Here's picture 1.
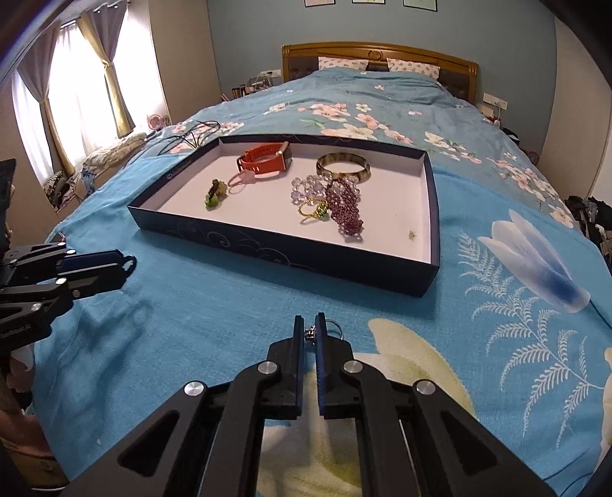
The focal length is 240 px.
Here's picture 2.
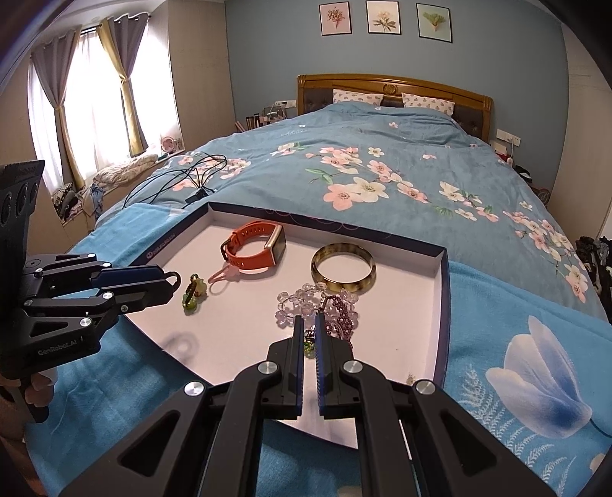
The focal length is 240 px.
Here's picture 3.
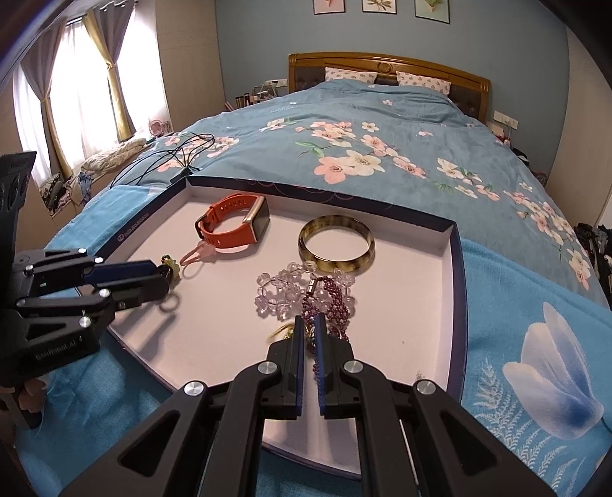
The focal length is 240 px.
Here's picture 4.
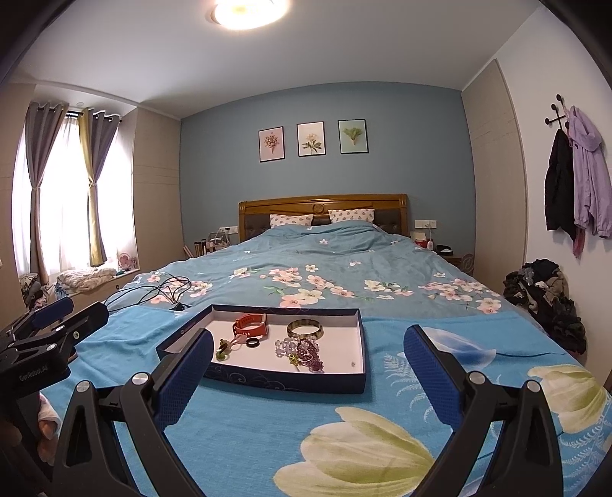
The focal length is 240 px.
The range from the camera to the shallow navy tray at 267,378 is 25.6 centimeters.
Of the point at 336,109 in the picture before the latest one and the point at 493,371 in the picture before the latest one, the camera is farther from the point at 336,109 in the picture before the latest one.
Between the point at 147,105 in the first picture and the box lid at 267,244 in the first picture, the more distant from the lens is the point at 147,105 in the first picture.
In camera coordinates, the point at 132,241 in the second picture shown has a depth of 29.8 centimeters.
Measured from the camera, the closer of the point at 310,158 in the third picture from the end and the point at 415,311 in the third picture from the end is the point at 415,311 in the third picture from the end.
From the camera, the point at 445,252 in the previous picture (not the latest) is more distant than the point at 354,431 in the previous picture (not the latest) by 7.6 centimeters.
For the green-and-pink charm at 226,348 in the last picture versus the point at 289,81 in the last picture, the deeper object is the point at 289,81 in the last picture.
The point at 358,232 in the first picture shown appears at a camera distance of 18.5 centimeters.
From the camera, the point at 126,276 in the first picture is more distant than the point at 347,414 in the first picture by 6.3 centimeters.
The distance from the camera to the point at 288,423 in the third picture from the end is 12.4 centimeters.
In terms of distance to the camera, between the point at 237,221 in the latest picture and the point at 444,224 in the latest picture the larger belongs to the point at 237,221 in the latest picture.
